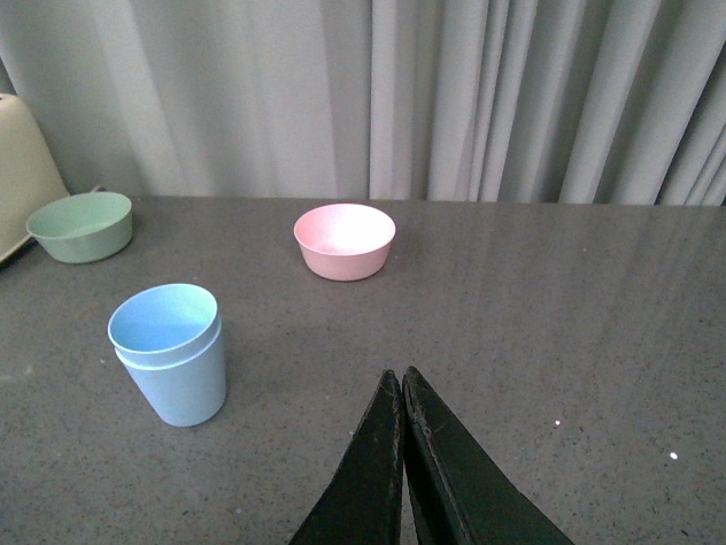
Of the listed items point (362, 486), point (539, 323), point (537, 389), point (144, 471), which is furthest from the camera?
point (539, 323)

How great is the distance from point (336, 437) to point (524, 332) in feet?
0.735

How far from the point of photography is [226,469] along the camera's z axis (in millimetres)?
339

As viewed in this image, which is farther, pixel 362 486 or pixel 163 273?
pixel 163 273

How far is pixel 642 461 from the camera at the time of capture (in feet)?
1.138

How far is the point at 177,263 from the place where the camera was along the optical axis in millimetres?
566

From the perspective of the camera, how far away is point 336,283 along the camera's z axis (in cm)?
53.3

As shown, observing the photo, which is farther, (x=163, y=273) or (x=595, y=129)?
(x=595, y=129)

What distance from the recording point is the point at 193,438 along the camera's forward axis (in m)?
0.361

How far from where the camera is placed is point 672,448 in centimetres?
35.6

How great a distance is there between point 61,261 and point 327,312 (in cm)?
35.1

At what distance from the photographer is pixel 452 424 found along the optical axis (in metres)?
0.079

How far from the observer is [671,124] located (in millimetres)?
628

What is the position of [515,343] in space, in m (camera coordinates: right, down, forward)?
(0.151, 0.070, 0.453)

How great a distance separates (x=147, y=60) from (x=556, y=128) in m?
0.577

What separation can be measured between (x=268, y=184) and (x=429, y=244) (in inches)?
11.36

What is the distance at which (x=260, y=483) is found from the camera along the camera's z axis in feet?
1.083

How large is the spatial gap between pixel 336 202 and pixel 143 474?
0.474 metres

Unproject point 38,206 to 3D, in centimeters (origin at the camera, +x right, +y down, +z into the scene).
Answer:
(-44.1, -9.0, 61.6)

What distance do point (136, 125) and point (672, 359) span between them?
2.389 ft

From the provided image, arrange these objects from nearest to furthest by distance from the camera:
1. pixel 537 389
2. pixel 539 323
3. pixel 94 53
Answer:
pixel 537 389 → pixel 539 323 → pixel 94 53

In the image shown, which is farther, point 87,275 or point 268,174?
point 268,174

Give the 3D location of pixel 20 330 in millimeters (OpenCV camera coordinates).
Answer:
(-352, 60, 463)
